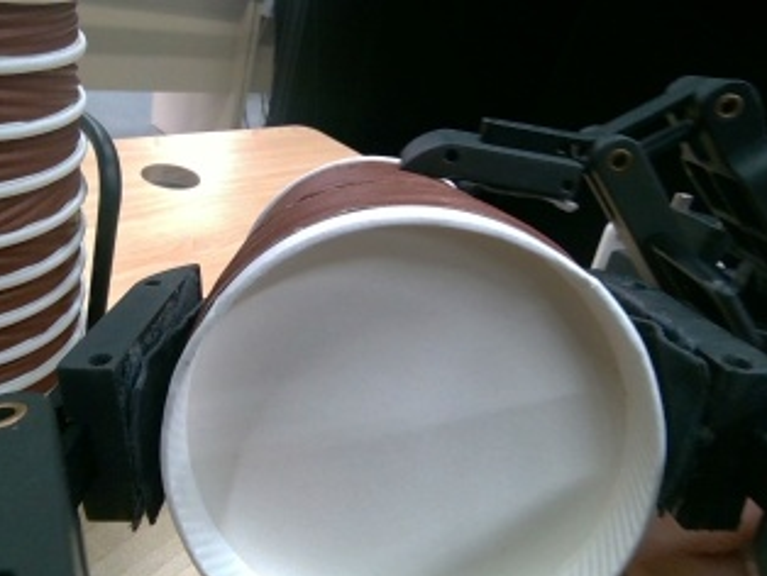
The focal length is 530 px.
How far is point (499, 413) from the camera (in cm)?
7.9
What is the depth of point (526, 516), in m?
0.082
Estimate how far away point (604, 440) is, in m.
0.077
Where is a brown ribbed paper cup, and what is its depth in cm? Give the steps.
Position in the image: (414, 396)
Edges: (174, 370), (650, 370)
Span in the image = 650 − 174 = 476 px
True span ≈ 6.6 cm
Distance = focal length × true span / span in the image = 530 × 6.6 / 476 = 7.3 cm
